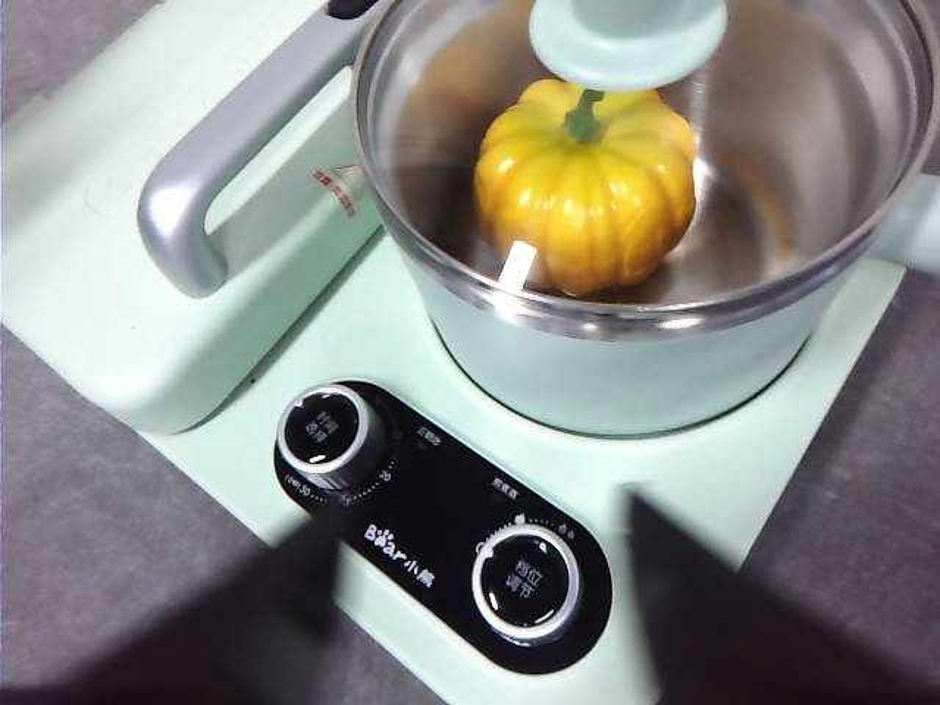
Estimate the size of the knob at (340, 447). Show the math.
Physical size ≈ 3.7 cm
Edges: (296, 398), (366, 476)
Size in the image = √((366 - 296)² + (476 - 398)²) = 105 px
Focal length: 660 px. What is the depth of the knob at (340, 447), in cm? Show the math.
Depth = focal length · physical size / size in the image = 660 · 3.7 / 105 = 23.3 cm
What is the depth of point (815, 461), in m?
0.278
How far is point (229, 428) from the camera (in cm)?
25.9
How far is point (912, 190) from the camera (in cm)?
18.6
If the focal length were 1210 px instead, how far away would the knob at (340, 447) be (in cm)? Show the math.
Depth = focal length · physical size / size in the image = 1210 · 3.7 / 105 = 42.6 cm
